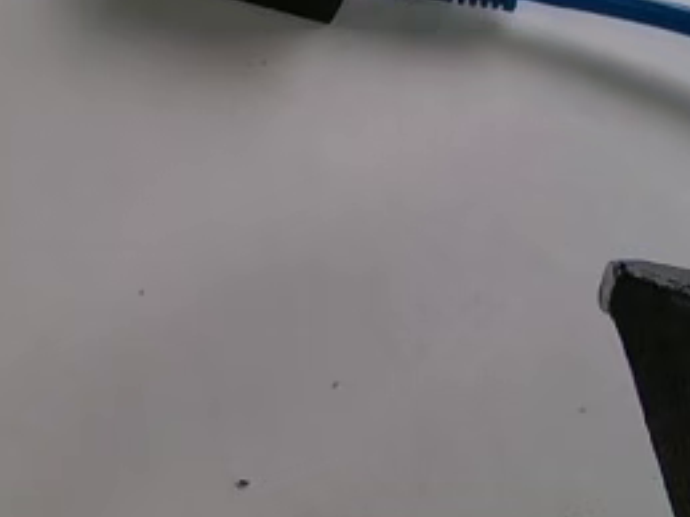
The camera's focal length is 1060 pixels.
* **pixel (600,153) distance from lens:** 200 mm
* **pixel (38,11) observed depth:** 222 mm
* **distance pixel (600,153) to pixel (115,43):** 98 mm
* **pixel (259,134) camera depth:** 203 mm
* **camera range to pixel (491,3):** 210 mm
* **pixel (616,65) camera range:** 211 mm
